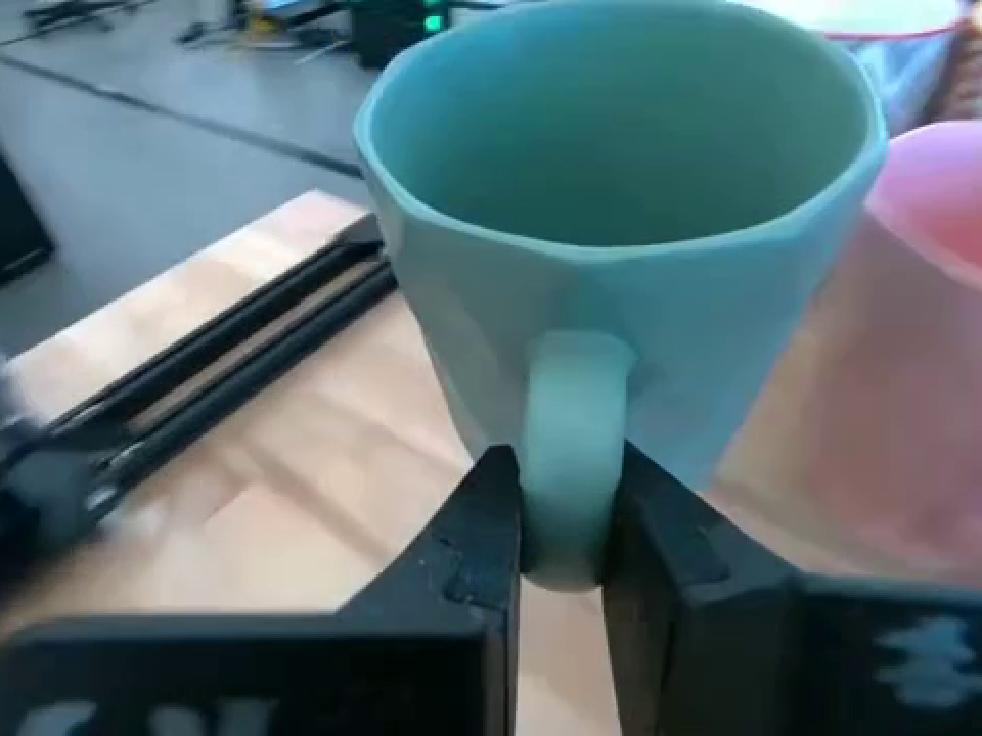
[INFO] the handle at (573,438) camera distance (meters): 0.089
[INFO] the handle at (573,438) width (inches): 0.5
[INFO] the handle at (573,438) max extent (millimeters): 37
